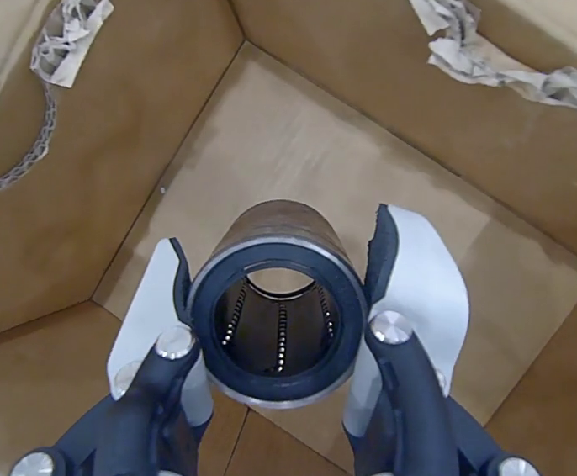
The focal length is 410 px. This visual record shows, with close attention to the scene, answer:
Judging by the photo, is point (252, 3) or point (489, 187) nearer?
point (252, 3)

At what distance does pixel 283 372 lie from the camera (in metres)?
0.105

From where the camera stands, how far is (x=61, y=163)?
17.5 centimetres

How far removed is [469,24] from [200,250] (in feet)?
0.707

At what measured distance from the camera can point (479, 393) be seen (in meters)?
0.273

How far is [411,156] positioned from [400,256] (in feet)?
0.622

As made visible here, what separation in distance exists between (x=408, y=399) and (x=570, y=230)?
210 mm

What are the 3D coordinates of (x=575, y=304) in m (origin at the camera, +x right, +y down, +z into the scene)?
(0.193, 0.045, 0.261)

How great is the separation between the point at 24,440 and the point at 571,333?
309mm

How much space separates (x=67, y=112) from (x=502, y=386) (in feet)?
0.996

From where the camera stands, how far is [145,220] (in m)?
0.285

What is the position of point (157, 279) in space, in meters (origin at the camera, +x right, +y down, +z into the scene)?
(-0.036, 0.011, 0.108)

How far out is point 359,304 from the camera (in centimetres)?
9.4

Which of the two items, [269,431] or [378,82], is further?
[269,431]

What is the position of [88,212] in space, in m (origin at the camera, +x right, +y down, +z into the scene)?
(-0.111, -0.014, 0.220)

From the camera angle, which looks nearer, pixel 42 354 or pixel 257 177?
pixel 42 354

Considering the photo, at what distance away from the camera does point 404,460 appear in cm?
6.6

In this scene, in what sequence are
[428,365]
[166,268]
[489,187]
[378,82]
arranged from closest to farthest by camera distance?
1. [428,365]
2. [166,268]
3. [378,82]
4. [489,187]

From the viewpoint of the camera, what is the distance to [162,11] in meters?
0.173

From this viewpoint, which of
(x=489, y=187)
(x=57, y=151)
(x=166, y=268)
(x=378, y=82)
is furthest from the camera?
(x=489, y=187)

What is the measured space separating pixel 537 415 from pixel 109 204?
295 mm

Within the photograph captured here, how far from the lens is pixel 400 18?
13.5 centimetres

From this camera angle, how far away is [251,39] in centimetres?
26.6
